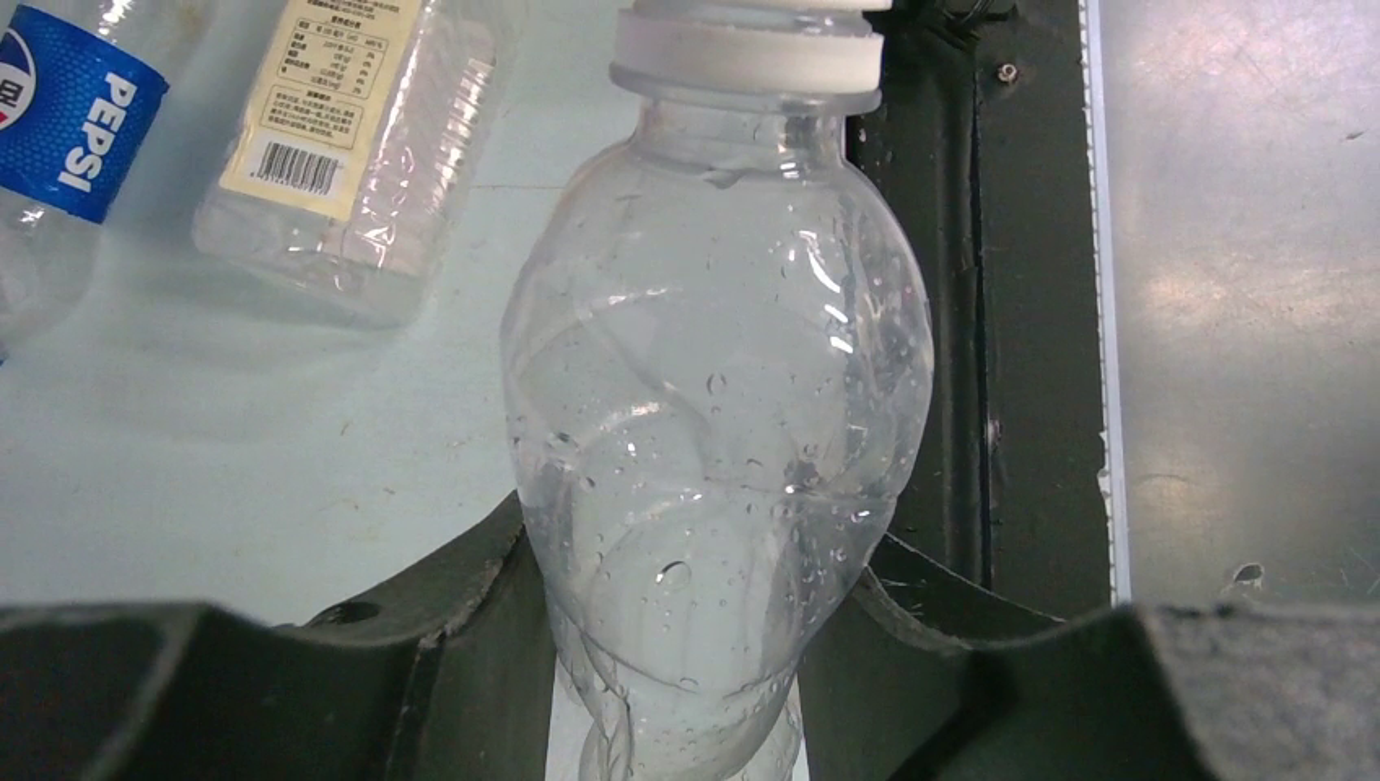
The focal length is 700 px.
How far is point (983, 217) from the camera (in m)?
0.35
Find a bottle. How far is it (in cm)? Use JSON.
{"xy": [332, 199], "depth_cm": 26.6}
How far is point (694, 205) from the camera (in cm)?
7.9
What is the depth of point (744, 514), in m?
0.08
